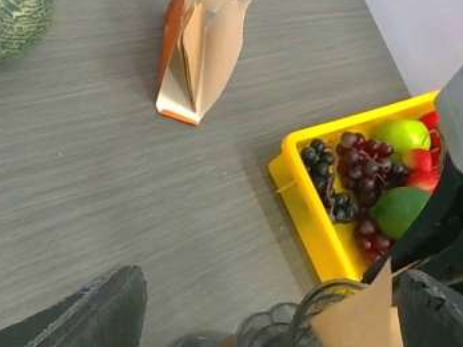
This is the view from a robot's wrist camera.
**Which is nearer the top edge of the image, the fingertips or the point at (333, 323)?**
The fingertips

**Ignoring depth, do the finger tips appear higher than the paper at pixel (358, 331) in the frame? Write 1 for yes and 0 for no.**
1

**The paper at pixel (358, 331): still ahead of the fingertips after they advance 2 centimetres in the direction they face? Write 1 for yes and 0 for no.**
1

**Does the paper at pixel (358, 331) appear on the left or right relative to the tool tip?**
Right

